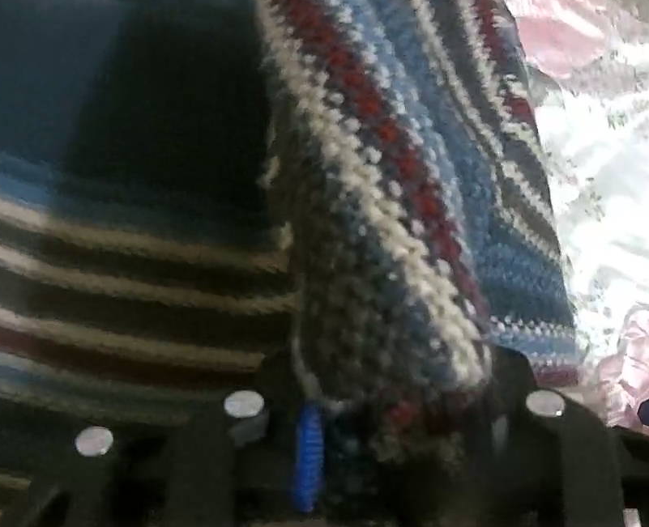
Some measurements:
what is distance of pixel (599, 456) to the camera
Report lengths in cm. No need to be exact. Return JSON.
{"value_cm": 6}
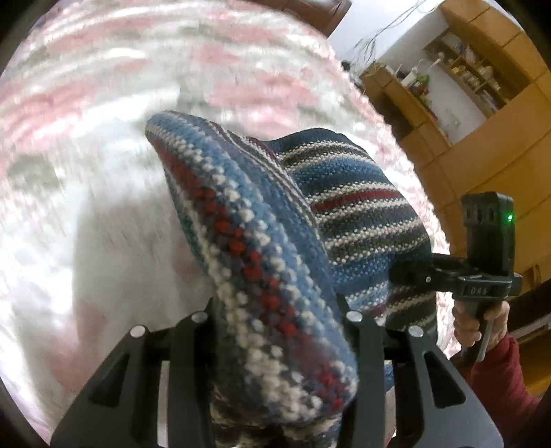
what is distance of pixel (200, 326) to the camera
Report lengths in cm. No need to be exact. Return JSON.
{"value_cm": 7}
